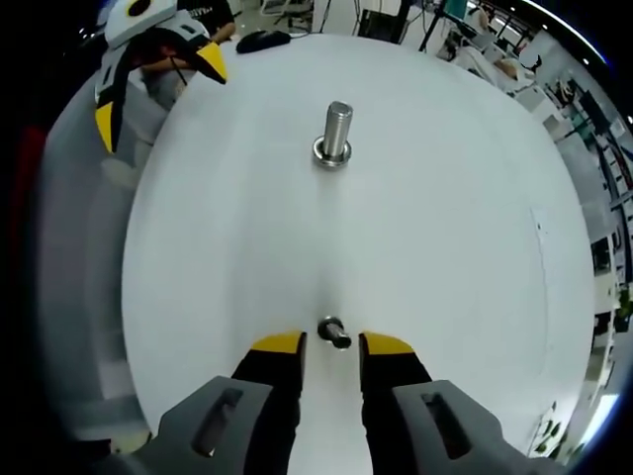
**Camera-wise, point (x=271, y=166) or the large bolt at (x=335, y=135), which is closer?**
The large bolt at (x=335, y=135).

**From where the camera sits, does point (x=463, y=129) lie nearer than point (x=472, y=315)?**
No.

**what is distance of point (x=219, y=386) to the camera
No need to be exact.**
5 cm.

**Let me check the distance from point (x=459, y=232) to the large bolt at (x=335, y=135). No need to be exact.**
16 cm.

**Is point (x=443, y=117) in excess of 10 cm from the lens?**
Yes.

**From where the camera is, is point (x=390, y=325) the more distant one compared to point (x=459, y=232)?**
No.

